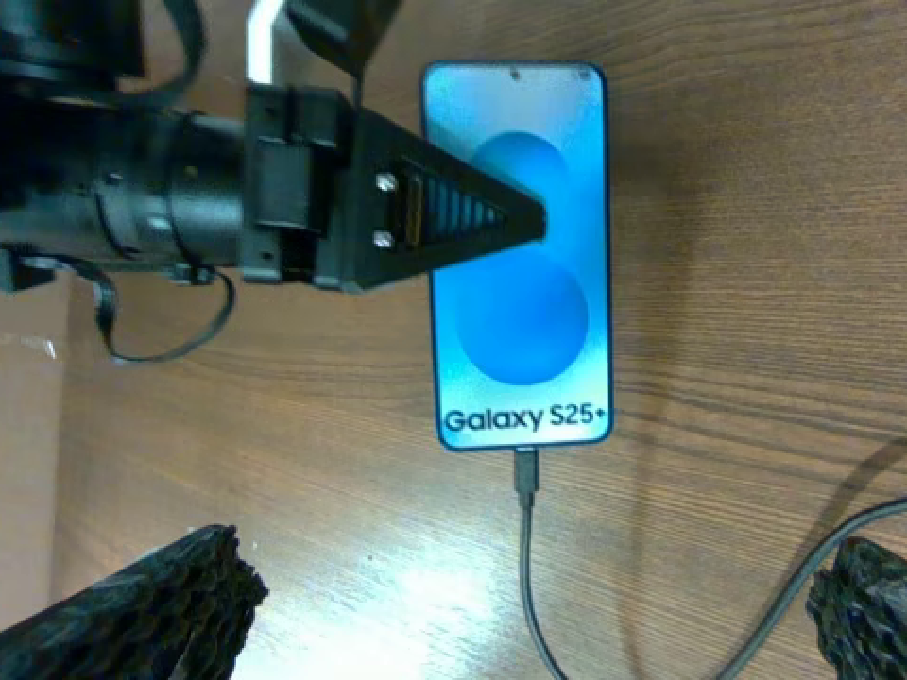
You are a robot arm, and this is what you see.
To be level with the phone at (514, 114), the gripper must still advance 18.2 centimetres.
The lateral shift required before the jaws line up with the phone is 1.1 centimetres to the left.
